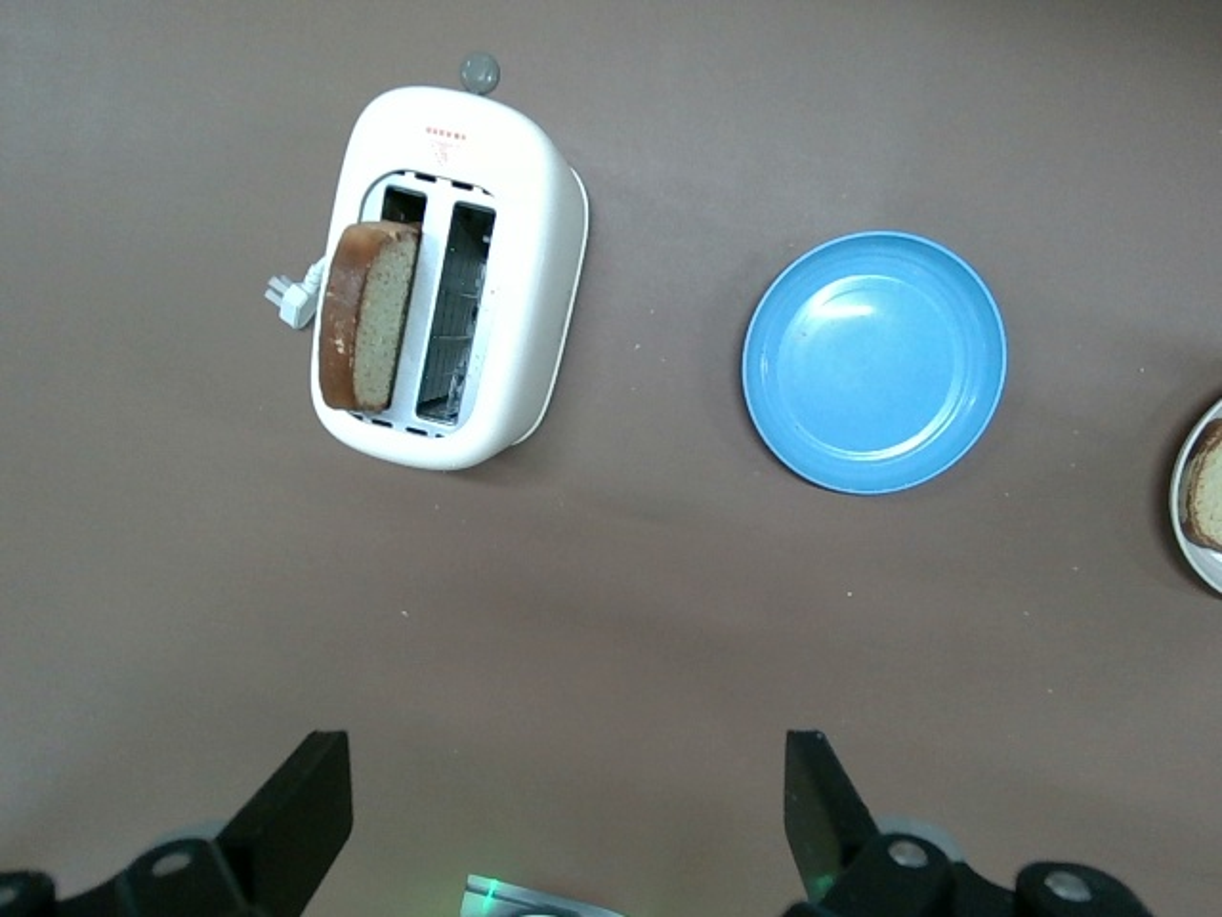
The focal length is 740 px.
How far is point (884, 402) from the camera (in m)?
0.578
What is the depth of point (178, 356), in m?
0.615
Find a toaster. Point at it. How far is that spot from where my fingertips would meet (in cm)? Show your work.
Where the fingertips would meet: pixel (571, 746), depth: about 16.4 cm
Toaster: pixel (447, 161), depth: about 41.7 cm
Ahead = object depth - fingertip depth = 41.7 - 16.4 = 25.3 cm
Right of the fingertips: about -8.6 cm
Down from the fingertips: about -23.5 cm
Distance = sqrt(ahead^2 + right^2 + down^2) = sqrt(25.3^2 + (-8.6)^2 + (-23.5)^2) = 35.6 cm
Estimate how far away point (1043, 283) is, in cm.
56.3
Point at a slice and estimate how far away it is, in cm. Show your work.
Pixel: (367, 297)
Opposite edges: (347, 410), (379, 222)
Apparent span = sqrt((379 - 347)^2 + (410 - 222)^2) = 191 px
Physical span: about 10.1 cm
Distance from the camera = focal length * physical span / apparent span = 740 * 10.1 / 191 = 39.1 cm
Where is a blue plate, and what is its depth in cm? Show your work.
Pixel: (875, 339)
Opposite edges: (743, 362), (1005, 362)
Apparent span = 1005 - 743 = 262 px
Physical span: about 19.7 cm
Distance from the camera = focal length * physical span / apparent span = 740 * 19.7 / 262 = 55.6 cm
